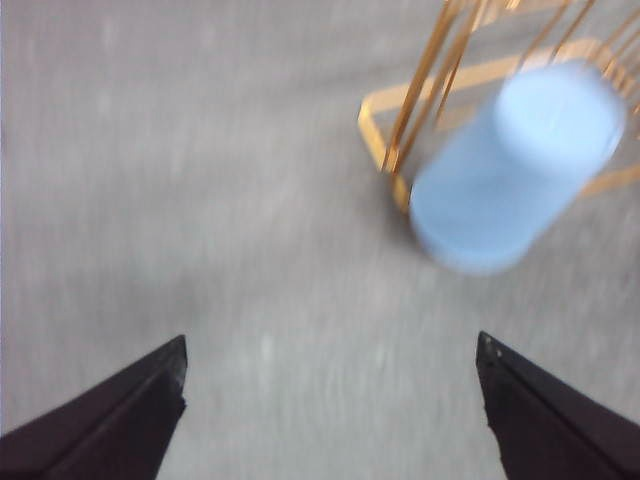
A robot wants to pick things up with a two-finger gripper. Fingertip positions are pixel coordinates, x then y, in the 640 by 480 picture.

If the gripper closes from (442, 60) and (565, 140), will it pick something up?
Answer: No

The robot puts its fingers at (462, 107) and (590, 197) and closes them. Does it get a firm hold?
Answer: Yes

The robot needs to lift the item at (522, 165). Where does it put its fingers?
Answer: [[456, 107], [589, 210]]

